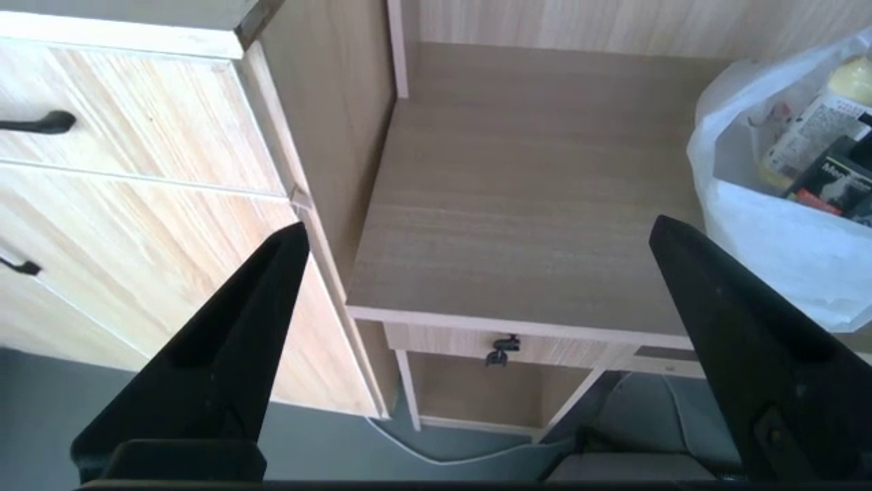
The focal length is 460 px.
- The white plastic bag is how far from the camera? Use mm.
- roughly 397 millimetres
